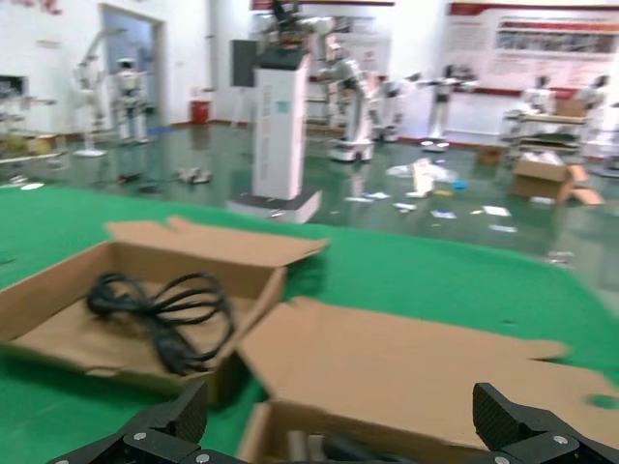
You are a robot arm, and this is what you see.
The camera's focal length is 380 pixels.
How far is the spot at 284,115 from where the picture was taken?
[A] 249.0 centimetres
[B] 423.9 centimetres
A
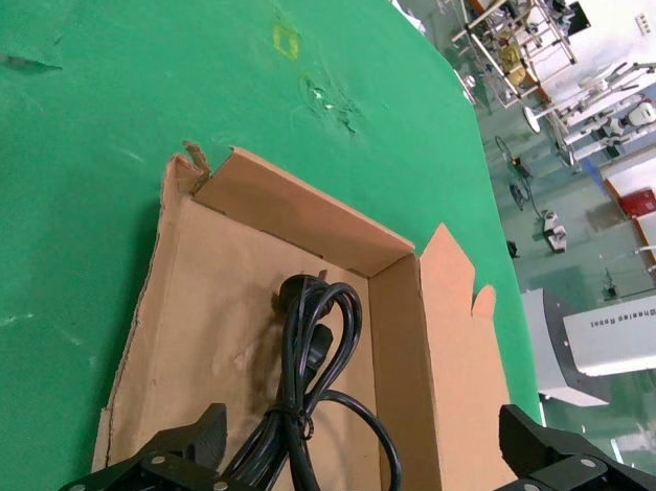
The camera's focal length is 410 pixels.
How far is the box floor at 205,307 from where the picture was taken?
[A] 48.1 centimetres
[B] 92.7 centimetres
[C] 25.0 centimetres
C
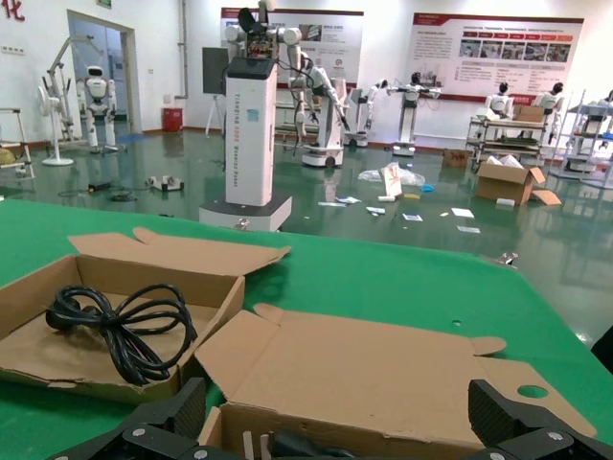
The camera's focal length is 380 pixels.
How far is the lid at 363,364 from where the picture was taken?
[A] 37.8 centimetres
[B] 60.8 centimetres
A
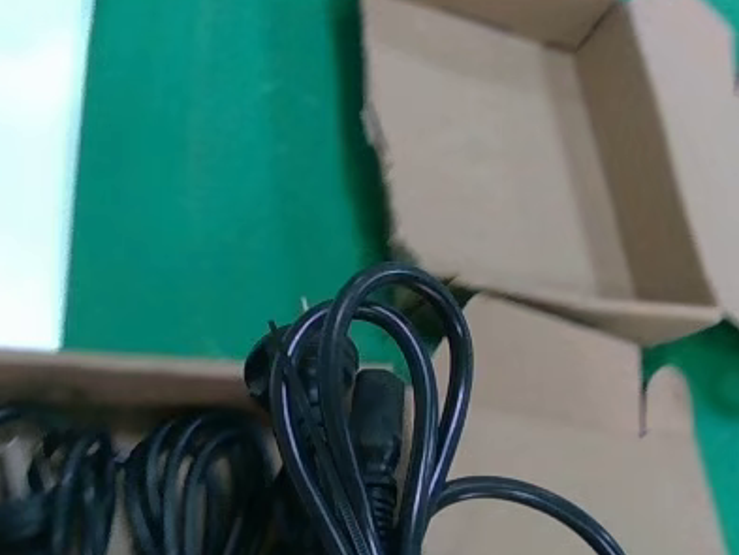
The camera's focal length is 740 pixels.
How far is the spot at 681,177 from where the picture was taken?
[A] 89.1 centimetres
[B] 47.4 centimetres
B
